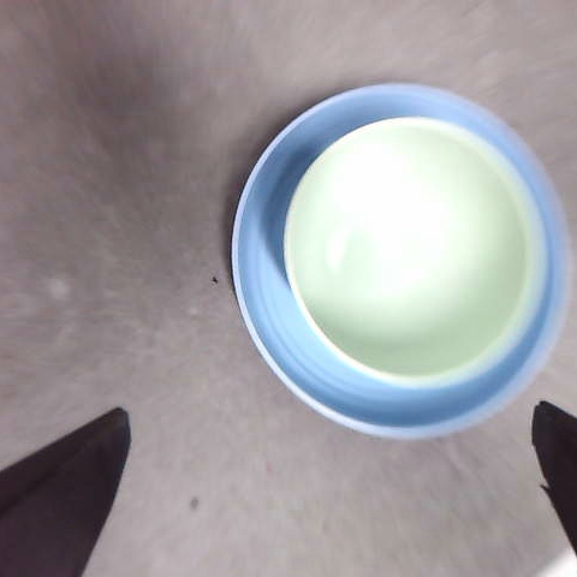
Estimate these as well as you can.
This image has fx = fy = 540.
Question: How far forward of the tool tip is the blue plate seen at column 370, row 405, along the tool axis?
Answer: Looks like 16.4 centimeters.

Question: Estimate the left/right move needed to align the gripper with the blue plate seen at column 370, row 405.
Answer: Roughly 2.0 centimeters right for the blue plate seen at column 370, row 405.

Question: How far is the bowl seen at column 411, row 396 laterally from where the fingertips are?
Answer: 4.5 centimeters right or so.

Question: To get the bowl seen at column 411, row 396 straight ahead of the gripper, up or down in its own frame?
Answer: In gripper coordinates, pointing straight at the bowl seen at column 411, row 396 requires the gripper to move down.

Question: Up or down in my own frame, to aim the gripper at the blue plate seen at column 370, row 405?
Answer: For pointing at the blue plate seen at column 370, row 405, the required vertical shift in the gripper's own frame is down.

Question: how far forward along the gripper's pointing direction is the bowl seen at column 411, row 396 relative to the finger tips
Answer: 17.3 centimeters.

